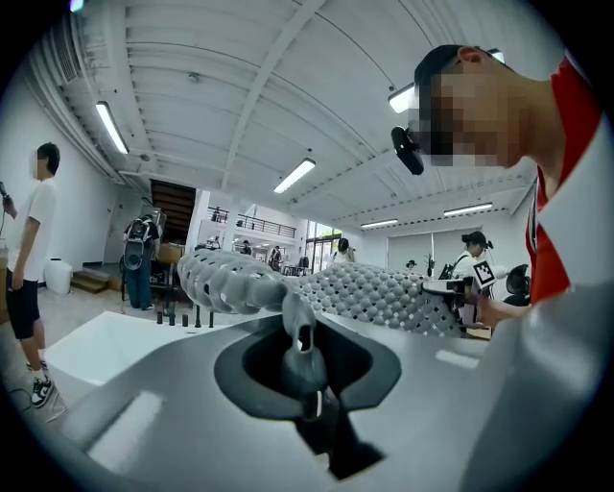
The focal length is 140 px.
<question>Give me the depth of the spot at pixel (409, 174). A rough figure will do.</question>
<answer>The spot at pixel (409, 174) has a depth from the camera of 316 centimetres.</answer>
